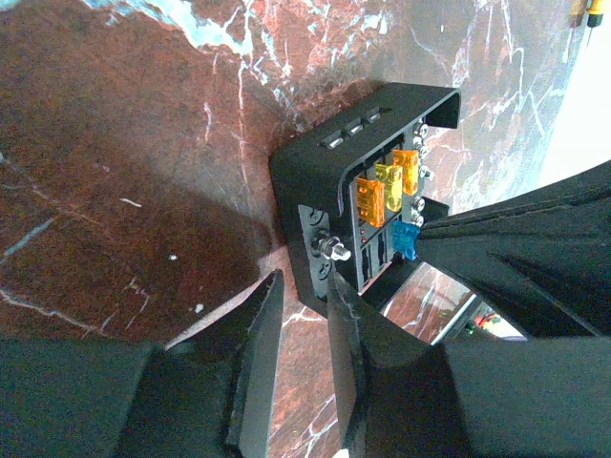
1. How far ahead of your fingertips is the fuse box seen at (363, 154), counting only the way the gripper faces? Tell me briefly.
Estimated 1.4 cm.
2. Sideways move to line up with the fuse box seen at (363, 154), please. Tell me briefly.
Close to 2.5 cm right.
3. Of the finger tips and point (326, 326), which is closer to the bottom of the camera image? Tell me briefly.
Point (326, 326) is closer to the bottom edge than the finger tips.
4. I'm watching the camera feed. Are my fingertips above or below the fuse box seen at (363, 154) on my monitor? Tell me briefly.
In the image, the fingertips are below the fuse box seen at (363, 154).
